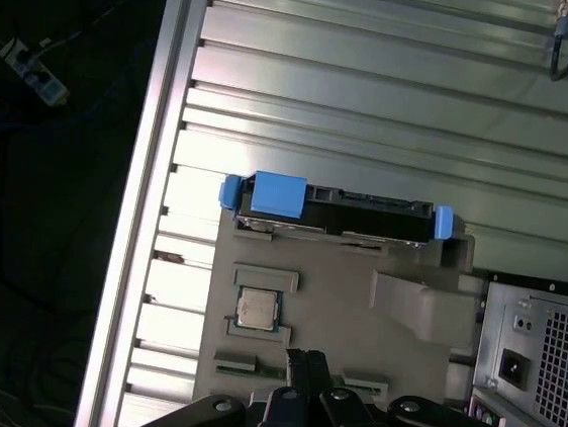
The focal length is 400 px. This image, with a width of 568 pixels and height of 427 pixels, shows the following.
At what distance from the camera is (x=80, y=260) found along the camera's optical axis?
111.4 cm

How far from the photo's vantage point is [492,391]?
334 millimetres

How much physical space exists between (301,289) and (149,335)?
141mm

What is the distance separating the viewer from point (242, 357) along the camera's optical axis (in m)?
0.34

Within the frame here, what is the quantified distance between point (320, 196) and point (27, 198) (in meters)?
1.18

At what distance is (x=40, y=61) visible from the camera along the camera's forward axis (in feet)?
3.76

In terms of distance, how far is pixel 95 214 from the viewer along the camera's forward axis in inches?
44.14

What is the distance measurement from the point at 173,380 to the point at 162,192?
0.17 m

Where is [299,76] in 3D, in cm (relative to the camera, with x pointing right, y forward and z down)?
(1.4, 36.8, -12.6)

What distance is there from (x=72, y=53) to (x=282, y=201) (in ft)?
4.03

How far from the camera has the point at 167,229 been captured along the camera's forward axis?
1.172 ft

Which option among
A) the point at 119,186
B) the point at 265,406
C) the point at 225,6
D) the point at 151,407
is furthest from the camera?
the point at 119,186

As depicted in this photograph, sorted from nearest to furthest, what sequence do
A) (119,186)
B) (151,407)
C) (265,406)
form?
(265,406)
(151,407)
(119,186)

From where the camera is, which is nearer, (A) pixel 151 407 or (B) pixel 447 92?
(A) pixel 151 407

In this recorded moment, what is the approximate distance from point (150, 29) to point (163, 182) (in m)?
1.00

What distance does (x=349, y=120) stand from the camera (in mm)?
367

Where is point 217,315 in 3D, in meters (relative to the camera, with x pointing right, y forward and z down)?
(-0.057, 0.344, 0.088)

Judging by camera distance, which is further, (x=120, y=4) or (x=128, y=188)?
(x=120, y=4)

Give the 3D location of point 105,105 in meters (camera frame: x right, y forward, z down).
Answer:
(-0.516, 1.145, -0.311)

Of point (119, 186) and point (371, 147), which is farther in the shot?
point (119, 186)

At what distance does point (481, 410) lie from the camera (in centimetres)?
32.4

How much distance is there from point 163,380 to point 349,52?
0.34 metres

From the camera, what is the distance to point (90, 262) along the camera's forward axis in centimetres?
111.4
